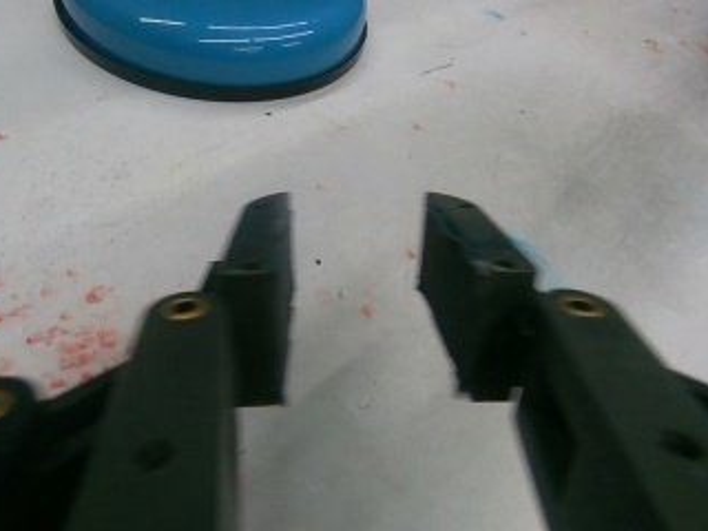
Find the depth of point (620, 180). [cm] Approximately 21.8 cm.
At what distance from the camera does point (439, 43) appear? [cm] Approximately 26.1 cm.
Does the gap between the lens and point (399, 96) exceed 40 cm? No.
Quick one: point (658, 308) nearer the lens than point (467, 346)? No.
